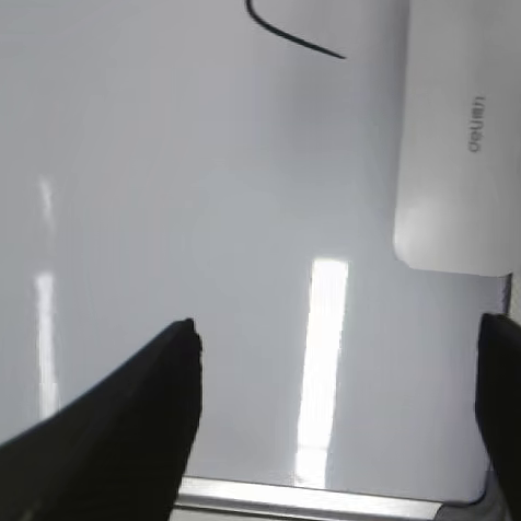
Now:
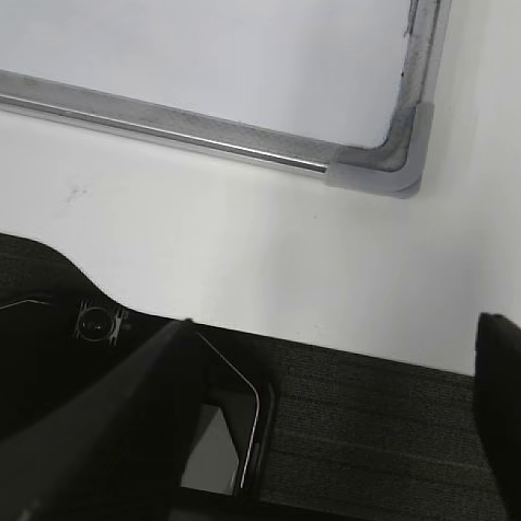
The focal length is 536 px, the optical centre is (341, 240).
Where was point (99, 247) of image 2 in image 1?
out of view
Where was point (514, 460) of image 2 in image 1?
on the gripper
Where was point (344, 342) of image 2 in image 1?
out of view
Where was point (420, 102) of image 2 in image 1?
hidden
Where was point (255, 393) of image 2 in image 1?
hidden
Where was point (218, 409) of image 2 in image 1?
hidden
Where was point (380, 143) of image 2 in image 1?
[475, 490]
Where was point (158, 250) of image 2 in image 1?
out of view
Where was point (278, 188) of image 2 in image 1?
out of view
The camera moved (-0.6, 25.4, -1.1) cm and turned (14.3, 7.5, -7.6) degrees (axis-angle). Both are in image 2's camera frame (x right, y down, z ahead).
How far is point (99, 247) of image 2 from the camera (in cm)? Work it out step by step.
Same point in image 1: out of view, so can't triangulate
Estimated depth ≈ 25.8 cm
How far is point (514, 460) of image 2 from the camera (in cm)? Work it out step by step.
Same point in image 1: it moves with the camera, so can't triangulate
Estimated depth ≈ 10.0 cm
